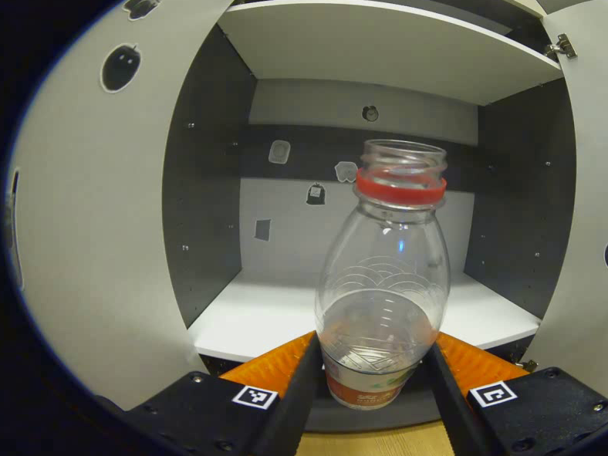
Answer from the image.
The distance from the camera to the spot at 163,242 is 21 centimetres.
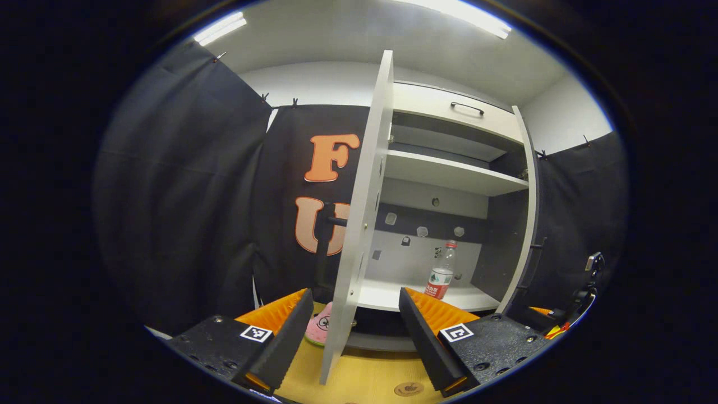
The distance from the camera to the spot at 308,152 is 86 centimetres.
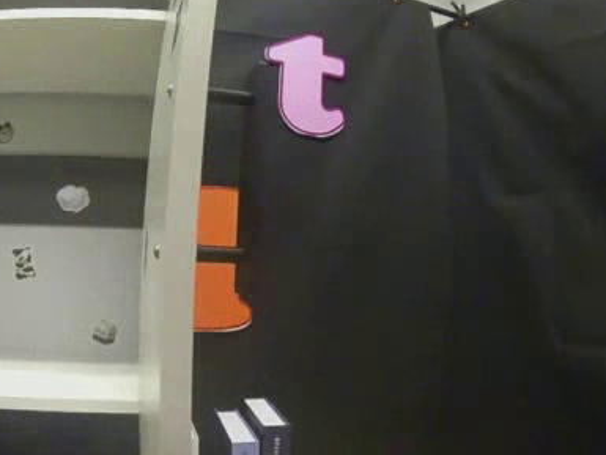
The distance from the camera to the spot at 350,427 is 106 centimetres.
